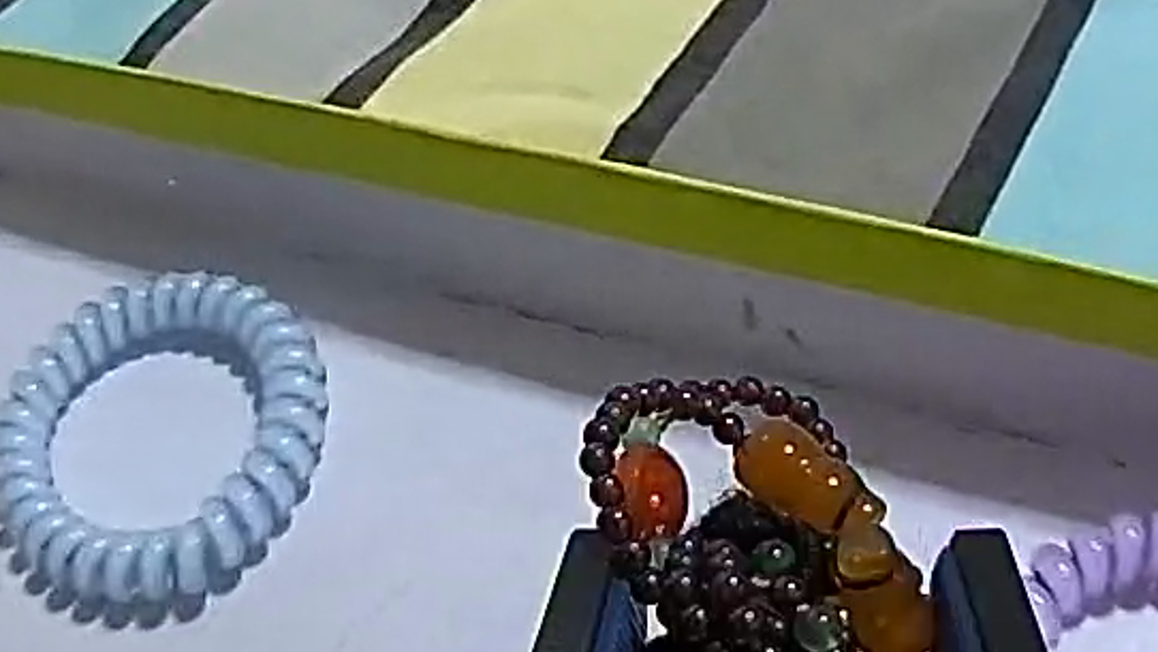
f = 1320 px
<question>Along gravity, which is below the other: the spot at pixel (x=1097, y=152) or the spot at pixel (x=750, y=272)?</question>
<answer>Of the spot at pixel (x=1097, y=152) and the spot at pixel (x=750, y=272), the spot at pixel (x=1097, y=152) is lower.</answer>
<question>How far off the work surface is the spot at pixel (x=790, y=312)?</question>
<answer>Relative to the work surface, the height of the spot at pixel (x=790, y=312) is 1.7 cm.</answer>
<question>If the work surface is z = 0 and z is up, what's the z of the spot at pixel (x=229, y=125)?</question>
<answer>Measured up from the work surface, the spot at pixel (x=229, y=125) is at 2.6 cm.</answer>
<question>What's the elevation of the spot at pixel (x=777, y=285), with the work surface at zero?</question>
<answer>The spot at pixel (x=777, y=285) is 2.0 cm above the work surface.</answer>
